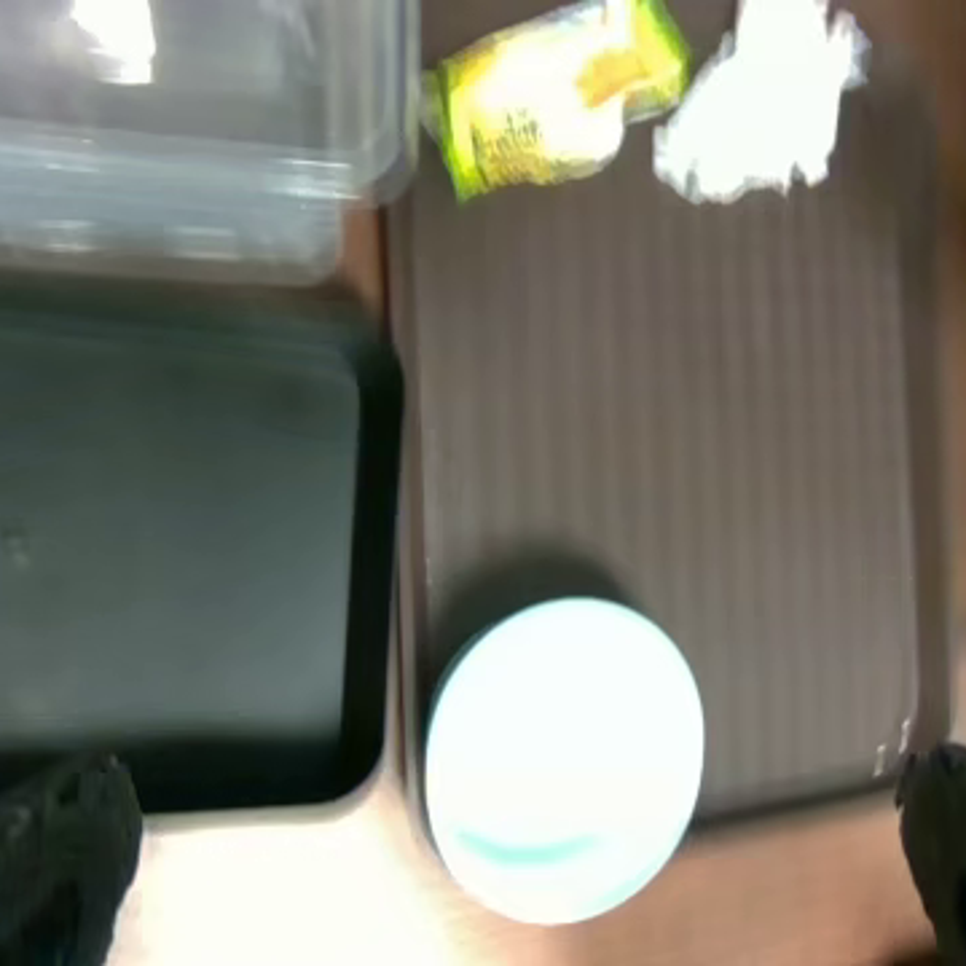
Give me the side offset to the black tray at [20, 492], measured from the fingertips. -> Left 183 mm
How much more forward travel do the fingers need to be level with the black tray at [20, 492]? -> Around 216 mm
